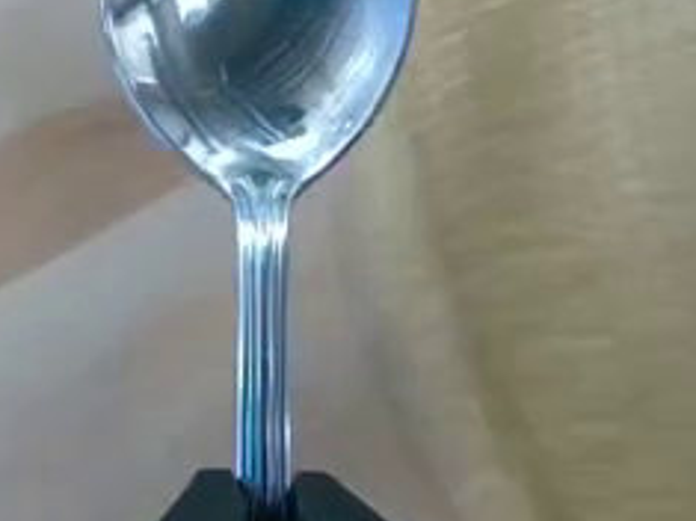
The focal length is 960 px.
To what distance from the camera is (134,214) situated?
0.165m

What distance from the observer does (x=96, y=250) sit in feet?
0.531

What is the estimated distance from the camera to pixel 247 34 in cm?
11.4

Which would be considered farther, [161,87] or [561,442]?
[561,442]

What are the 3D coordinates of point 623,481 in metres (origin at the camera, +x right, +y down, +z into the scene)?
(0.043, 0.036, 0.159)

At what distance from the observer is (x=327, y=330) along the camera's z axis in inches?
6.40

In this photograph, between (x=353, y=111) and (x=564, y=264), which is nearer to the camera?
(x=353, y=111)

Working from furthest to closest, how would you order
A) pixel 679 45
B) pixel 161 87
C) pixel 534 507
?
pixel 679 45, pixel 534 507, pixel 161 87

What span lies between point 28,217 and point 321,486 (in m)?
0.087

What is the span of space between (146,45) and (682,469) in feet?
0.355

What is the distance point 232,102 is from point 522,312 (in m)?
0.074

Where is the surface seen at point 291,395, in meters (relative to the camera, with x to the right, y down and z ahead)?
(-0.010, 0.022, 0.157)

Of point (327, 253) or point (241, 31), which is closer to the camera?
point (241, 31)

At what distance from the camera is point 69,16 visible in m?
0.179

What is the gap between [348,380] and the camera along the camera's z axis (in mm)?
160

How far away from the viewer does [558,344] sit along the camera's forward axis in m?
0.167

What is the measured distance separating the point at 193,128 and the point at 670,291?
0.317 ft

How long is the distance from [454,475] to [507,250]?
0.133 ft

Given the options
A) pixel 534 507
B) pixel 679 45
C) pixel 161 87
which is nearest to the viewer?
pixel 161 87

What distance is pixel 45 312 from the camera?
6.15 inches

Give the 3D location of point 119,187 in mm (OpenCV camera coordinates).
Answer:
(-40, -13, 167)

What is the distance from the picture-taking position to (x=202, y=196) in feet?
0.553

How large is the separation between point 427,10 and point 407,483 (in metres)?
0.088
